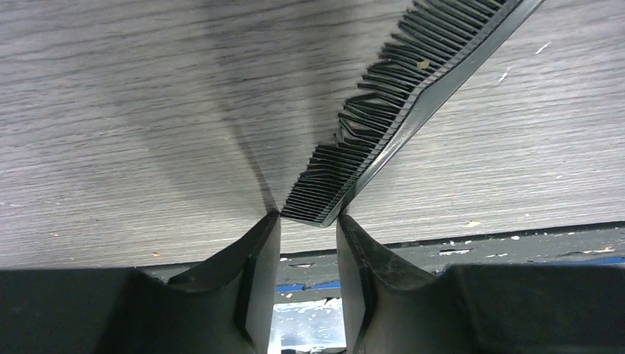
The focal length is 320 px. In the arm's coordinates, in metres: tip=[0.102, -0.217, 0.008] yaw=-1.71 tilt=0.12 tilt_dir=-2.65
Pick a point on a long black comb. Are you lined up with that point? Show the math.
Long black comb: at (454, 32)
Going straight down, the gripper lands at: (305, 217)
Error right in the picture ≈ 0.034 m
Error up in the picture ≈ 0.093 m
Picture right, in the arm's axes = (cos(yaw), sin(yaw)) = (cos(-1.71), sin(-1.71)) = (-0.139, -0.990)
Picture up, in the arm's axes = (-sin(yaw), cos(yaw)) = (0.990, -0.139)
Move = error right * picture right + error up * picture up = 0.034 * (-0.139, -0.990) + 0.093 * (0.990, -0.139) = (0.087, -0.047) m
Goal = tip + move = (0.102, -0.217) + (0.087, -0.047) = (0.189, -0.264) m
Length of the move = sqrt(0.087^2 + (-0.047)^2) = 0.099 m
Lined up (within 0.02 m)? 0.099 >= 0.02, so no
